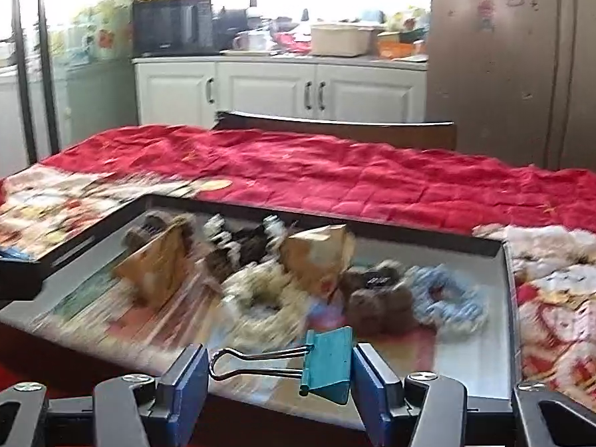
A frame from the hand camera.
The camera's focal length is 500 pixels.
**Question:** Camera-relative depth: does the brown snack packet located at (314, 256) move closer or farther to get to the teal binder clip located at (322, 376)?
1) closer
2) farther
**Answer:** 1

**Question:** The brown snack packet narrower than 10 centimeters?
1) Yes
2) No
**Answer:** 1

